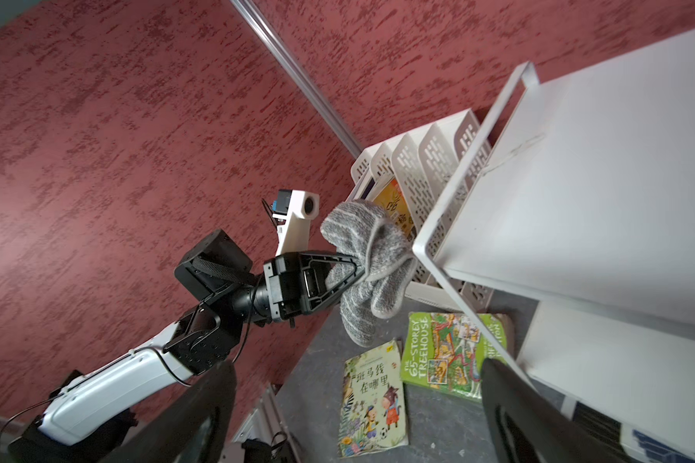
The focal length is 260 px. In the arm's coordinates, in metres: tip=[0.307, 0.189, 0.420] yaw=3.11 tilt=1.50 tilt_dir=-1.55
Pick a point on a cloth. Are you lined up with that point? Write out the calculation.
Cloth: at (369, 257)
Going straight down, the gripper lands at: (443, 443)
Offset right in the picture ≈ -0.032 m
Offset up in the picture ≈ 0.155 m
Picture right, in the arm's axes = (cos(yaw), sin(yaw)) = (cos(3.11), sin(3.11)) = (-1.000, 0.032)
Picture up, in the arm's axes = (-sin(yaw), cos(yaw)) = (-0.032, -1.000)
Move = offset right × picture right + offset up × picture up = -0.032 × (-1.000, 0.032) + 0.155 × (-0.032, -1.000) = (0.027, -0.156) m
Target = tip + move = (0.307, 0.189) + (0.027, -0.156) = (0.334, 0.033) m
Length of the move = √(0.027² + (-0.156)²) = 0.158 m
Lined up (within 0.02 m)? 0.158 ≥ 0.02, so no
